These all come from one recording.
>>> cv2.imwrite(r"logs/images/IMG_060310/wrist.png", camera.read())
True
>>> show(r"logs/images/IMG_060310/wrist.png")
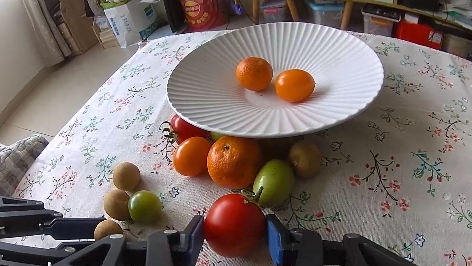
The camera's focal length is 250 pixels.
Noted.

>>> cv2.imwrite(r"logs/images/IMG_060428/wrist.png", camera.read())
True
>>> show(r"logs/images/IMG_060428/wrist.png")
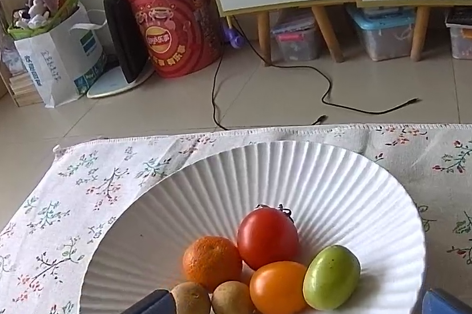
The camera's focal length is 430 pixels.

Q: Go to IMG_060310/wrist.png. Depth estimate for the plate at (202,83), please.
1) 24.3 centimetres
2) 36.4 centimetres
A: 1) 24.3 centimetres
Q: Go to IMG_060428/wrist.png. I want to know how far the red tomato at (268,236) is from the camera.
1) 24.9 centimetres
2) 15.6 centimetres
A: 1) 24.9 centimetres
